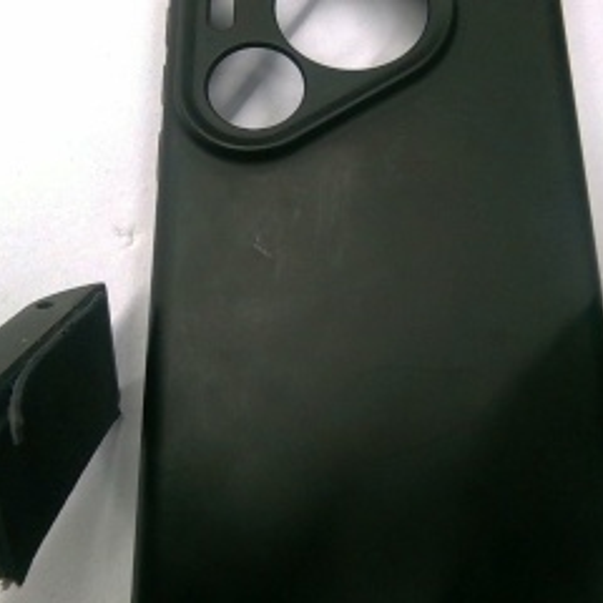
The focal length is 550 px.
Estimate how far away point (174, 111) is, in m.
0.101
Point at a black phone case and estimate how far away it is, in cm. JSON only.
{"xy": [385, 458], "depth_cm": 7.9}
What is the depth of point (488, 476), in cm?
7.8
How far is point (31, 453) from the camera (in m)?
0.067
